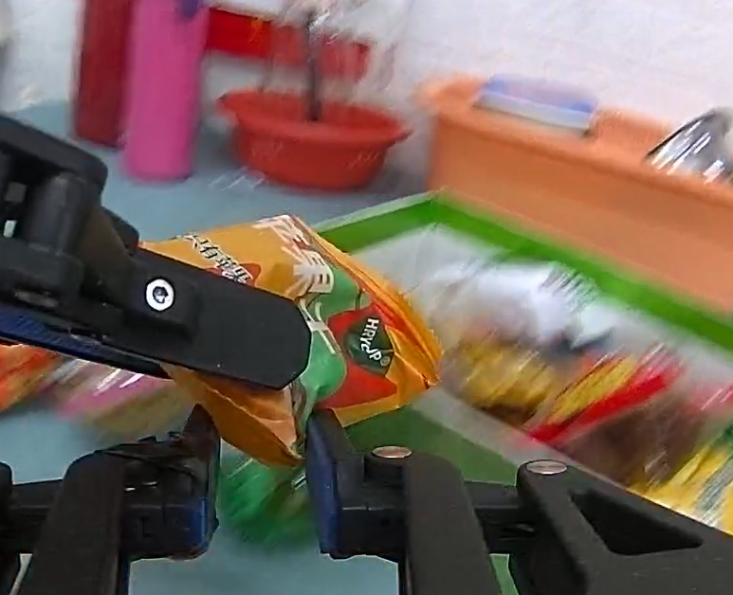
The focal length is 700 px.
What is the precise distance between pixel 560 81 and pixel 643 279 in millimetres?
363

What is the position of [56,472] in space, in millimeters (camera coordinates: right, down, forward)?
(-121, 72, 257)

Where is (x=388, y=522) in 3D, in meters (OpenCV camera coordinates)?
(0.004, 0.030, 0.093)

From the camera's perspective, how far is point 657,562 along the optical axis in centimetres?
6.8

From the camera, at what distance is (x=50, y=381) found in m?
0.283

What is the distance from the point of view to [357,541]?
94mm

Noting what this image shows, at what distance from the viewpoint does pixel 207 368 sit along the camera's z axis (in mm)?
110

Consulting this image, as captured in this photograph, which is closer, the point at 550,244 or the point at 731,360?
the point at 731,360

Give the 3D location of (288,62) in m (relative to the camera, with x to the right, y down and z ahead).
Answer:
(-0.072, -0.228, 0.656)

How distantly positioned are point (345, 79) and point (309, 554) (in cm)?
51.7

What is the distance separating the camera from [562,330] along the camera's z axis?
1.116ft

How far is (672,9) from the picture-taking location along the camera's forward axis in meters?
0.619

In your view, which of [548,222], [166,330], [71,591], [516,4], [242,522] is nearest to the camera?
[71,591]

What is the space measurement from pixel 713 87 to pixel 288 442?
0.679m

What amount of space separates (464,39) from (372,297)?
23.22 inches

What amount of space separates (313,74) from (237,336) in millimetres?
571

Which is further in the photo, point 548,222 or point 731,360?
point 548,222

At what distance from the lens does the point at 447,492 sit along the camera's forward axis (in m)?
0.088

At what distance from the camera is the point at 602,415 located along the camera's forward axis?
0.236m

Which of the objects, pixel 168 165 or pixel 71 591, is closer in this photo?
pixel 71 591

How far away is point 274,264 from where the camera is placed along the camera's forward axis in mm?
141

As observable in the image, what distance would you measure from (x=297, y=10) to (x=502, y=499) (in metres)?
0.605

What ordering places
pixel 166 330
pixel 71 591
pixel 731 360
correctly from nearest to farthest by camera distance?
pixel 71 591, pixel 166 330, pixel 731 360
